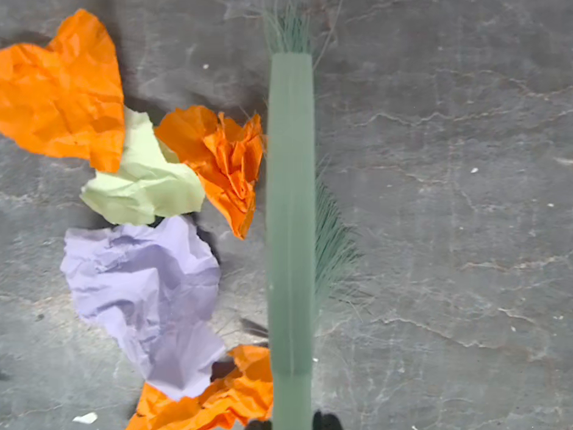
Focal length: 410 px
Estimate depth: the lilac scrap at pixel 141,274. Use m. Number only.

0.192

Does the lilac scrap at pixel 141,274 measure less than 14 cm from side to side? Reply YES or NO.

YES

